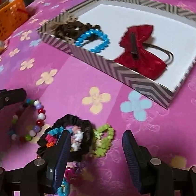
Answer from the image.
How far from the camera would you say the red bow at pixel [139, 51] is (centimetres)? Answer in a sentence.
It's roughly 19.4 centimetres from the lens.
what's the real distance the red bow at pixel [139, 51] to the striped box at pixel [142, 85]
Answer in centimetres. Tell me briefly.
Around 6.2 centimetres, point to point.
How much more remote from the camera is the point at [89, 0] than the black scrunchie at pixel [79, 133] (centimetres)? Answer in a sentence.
My estimate is 20.0 centimetres.
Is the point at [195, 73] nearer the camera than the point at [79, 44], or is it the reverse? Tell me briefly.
Looks like the point at [195, 73].
